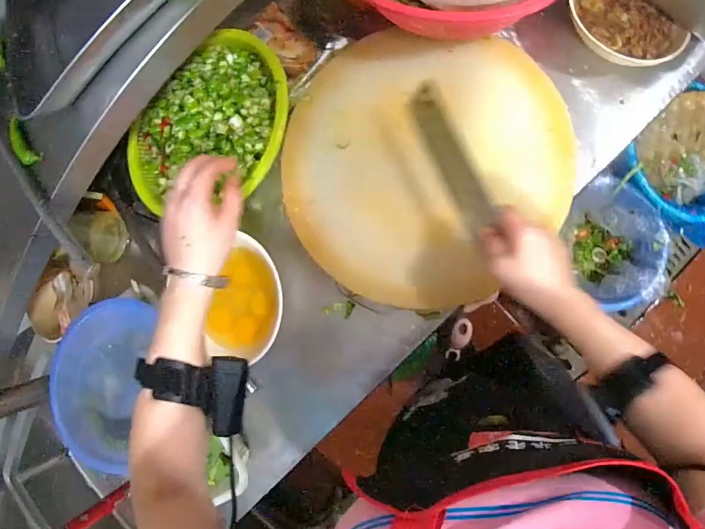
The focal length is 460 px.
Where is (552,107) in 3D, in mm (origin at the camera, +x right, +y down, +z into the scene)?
(231, -193, 488)

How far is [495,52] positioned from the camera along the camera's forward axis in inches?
20.07

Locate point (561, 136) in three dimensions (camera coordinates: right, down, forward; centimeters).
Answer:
(24.2, -15.7, 48.8)

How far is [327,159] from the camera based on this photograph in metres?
0.562

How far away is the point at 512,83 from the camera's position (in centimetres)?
49.6

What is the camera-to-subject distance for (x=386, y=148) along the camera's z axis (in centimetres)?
53.9

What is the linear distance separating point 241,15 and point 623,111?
0.569m

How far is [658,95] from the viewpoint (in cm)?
49.0

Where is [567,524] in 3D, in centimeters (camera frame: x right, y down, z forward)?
(11.4, 15.3, 21.2)

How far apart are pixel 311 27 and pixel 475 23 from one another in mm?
237

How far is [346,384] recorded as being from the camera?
1.930 ft

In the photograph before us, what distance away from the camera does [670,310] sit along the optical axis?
3.742 feet

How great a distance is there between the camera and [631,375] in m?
0.323

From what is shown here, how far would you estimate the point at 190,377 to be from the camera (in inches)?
15.02
